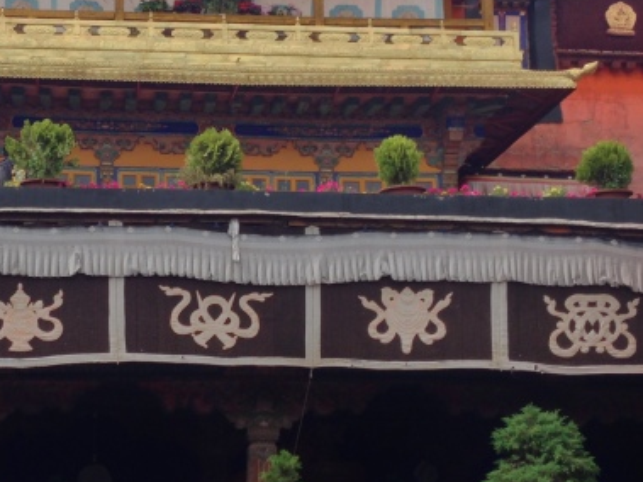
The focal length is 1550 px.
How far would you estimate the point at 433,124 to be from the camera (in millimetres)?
21047

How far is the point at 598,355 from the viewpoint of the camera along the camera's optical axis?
15.3 metres

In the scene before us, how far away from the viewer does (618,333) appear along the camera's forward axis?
1538cm

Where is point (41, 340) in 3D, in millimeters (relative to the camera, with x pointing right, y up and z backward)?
(-2617, -933, -14365)

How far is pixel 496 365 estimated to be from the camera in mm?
15044

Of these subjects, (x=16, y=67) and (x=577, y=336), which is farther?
(x=16, y=67)

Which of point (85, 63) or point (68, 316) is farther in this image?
point (85, 63)

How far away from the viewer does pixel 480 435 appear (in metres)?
17.5

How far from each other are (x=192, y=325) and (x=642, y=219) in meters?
4.64

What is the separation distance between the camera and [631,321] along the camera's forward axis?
15403 mm

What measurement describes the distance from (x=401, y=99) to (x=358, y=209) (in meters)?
5.60

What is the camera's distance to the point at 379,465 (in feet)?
60.5

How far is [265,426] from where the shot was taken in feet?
49.3

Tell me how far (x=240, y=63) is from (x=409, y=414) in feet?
17.2

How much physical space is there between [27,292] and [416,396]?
178 inches

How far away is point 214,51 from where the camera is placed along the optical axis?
796 inches

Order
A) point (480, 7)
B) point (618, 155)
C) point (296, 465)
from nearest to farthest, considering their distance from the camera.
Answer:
1. point (296, 465)
2. point (618, 155)
3. point (480, 7)

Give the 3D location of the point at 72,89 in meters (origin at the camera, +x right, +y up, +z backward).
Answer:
(-3.20, 1.96, -19.74)

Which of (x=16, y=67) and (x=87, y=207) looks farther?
(x=16, y=67)

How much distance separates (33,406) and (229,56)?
6.77 metres

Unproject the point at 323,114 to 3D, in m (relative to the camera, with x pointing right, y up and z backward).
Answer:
(0.02, 1.68, -20.70)

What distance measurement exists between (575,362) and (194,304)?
3729mm

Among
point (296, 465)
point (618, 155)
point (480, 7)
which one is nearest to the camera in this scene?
point (296, 465)
